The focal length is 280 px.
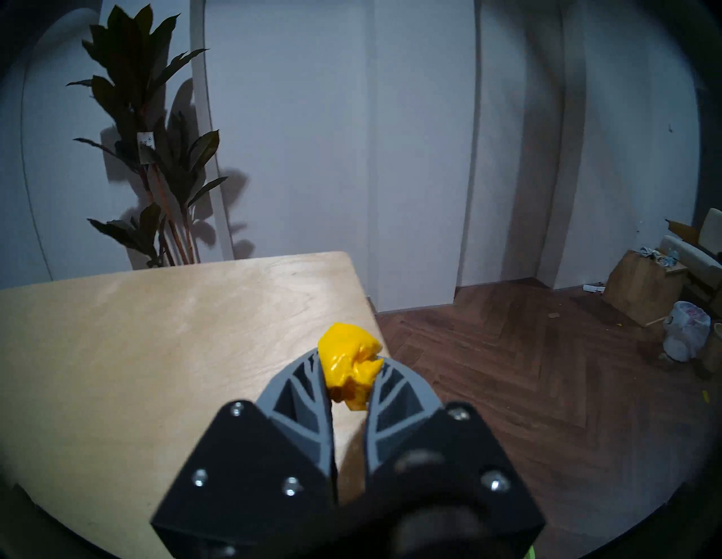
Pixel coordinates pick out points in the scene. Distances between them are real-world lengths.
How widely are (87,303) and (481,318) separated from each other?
1.64 metres

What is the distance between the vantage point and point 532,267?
1927 millimetres

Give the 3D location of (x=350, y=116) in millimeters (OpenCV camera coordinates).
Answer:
(-19, -825, 1348)

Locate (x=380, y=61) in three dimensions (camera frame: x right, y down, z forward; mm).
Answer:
(114, -959, 1106)

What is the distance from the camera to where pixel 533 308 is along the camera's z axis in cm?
158.1

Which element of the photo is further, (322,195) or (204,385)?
(322,195)

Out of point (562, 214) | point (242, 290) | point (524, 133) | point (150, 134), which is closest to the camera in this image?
point (242, 290)

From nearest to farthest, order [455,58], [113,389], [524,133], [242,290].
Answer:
1. [113,389]
2. [242,290]
3. [455,58]
4. [524,133]

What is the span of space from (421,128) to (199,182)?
1060 mm

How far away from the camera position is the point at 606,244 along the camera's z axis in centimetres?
174.3

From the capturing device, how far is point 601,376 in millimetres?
1050

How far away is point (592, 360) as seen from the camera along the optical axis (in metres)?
1.15

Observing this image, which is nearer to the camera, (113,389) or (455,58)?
(113,389)

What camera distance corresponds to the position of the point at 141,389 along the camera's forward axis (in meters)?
0.18

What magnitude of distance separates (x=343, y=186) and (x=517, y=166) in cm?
110.7

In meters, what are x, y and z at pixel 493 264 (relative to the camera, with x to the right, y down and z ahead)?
(0.968, -0.090, 1.861)

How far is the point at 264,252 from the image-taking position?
1574 mm

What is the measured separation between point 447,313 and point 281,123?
1.36 m

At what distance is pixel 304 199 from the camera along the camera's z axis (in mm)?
1488

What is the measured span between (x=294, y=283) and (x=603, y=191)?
2.21 meters

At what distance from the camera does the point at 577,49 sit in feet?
3.94

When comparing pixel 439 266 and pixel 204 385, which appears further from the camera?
pixel 439 266

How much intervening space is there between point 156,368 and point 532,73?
213.6 centimetres
